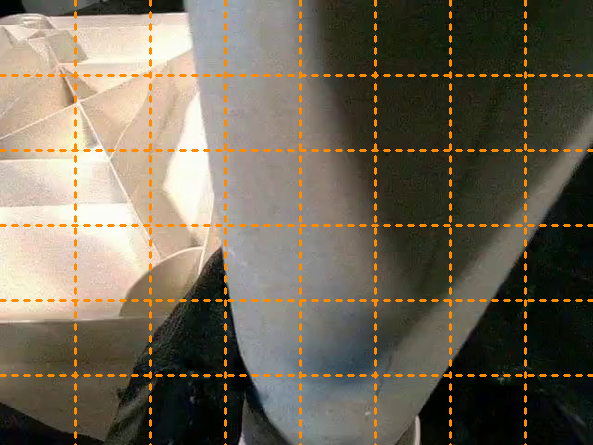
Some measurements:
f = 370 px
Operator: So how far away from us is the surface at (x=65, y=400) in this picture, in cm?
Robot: 23.3
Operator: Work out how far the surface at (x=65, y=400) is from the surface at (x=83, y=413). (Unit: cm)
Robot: 1.7
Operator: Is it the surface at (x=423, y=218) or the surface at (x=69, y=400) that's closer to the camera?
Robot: surface at (x=423, y=218)
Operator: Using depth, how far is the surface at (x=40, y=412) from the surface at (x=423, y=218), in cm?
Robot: 28.0
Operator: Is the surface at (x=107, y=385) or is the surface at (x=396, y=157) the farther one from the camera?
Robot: surface at (x=107, y=385)
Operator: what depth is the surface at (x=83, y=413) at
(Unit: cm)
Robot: 22.7
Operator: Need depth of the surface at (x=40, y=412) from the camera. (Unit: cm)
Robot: 22.7
